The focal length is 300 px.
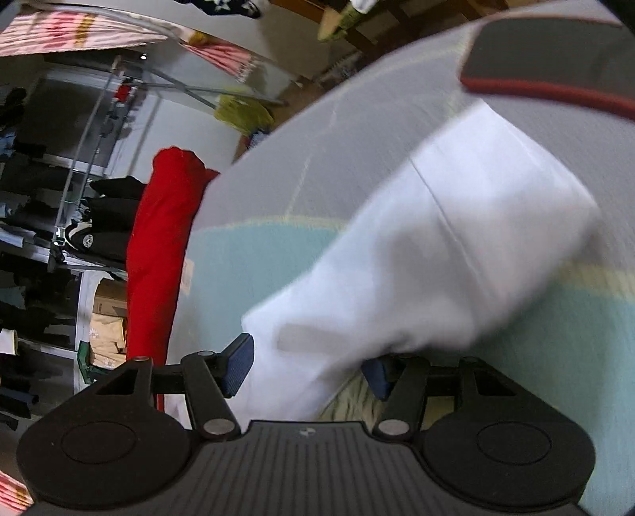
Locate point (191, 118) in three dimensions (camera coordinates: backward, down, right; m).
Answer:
(-2.052, -1.273, -0.966)

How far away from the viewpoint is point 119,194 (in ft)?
5.036

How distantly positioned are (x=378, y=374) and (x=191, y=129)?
251.6 cm

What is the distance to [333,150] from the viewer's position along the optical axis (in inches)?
8.13

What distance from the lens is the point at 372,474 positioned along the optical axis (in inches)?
1.69

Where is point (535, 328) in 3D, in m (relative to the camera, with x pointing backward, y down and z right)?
(-0.082, 0.020, 0.081)

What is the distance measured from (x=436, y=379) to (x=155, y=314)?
0.673 m

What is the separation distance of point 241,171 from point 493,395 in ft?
1.390

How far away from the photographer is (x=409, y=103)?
15.3cm

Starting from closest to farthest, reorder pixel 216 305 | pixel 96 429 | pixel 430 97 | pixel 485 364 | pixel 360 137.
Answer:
1. pixel 96 429
2. pixel 485 364
3. pixel 430 97
4. pixel 360 137
5. pixel 216 305

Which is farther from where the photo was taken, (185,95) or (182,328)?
(185,95)

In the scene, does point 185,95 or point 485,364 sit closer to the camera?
point 485,364

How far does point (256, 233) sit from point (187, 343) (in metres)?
0.294

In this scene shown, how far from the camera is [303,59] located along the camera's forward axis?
1285mm

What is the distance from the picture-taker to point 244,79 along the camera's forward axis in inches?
61.97

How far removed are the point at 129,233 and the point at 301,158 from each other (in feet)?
4.217

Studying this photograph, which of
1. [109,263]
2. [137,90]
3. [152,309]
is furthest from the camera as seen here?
[137,90]

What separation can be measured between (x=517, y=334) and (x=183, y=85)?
2.408m

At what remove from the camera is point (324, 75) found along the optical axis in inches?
52.63

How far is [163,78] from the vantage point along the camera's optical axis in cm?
167.0

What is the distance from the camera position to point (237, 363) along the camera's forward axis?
0.351ft

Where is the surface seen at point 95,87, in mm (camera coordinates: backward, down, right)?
(-1604, -1563, -1798)

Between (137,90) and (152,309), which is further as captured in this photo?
(137,90)
